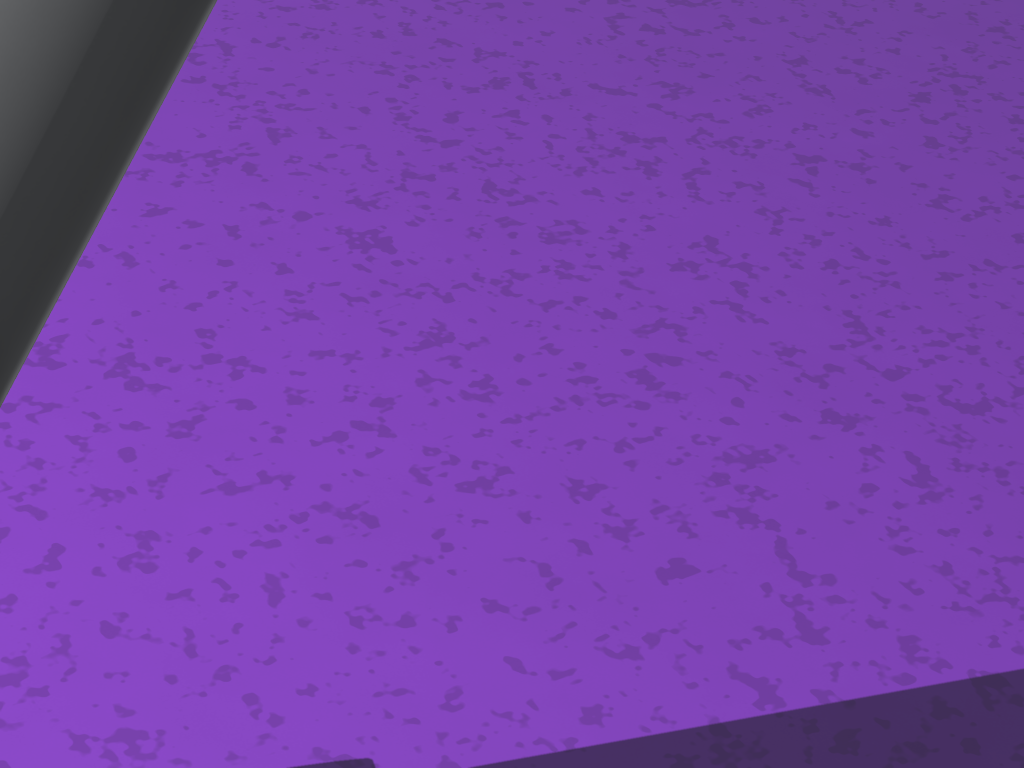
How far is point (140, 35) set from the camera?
44.8cm

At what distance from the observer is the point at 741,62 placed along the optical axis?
3.615 ft

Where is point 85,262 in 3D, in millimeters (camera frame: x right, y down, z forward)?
(-162, -46, 887)

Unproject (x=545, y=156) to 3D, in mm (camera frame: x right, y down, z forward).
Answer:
(14, -97, 999)

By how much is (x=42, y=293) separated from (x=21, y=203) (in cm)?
2.5

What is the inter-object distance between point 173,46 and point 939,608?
1.248ft

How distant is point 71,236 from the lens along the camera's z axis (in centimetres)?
47.2

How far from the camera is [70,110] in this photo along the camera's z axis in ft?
1.479

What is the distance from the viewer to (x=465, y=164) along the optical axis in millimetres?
985

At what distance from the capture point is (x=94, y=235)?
0.905 metres

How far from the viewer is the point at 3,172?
1.490 feet

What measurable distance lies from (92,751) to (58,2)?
0.278 meters

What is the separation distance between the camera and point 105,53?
1.467 ft

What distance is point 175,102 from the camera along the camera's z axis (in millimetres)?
1011

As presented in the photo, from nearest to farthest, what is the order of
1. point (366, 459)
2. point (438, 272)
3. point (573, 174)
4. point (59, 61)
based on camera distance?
point (59, 61) → point (366, 459) → point (438, 272) → point (573, 174)

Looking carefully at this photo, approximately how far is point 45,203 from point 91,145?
0.015 metres

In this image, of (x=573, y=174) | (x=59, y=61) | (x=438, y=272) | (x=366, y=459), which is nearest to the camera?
(x=59, y=61)

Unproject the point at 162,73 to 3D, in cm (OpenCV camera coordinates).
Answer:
(-6.9, -6.1, 46.0)

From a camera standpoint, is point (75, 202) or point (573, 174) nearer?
point (75, 202)

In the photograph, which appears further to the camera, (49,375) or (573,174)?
(573,174)

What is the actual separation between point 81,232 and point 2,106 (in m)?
0.036

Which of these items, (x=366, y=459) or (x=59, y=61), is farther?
(x=366, y=459)
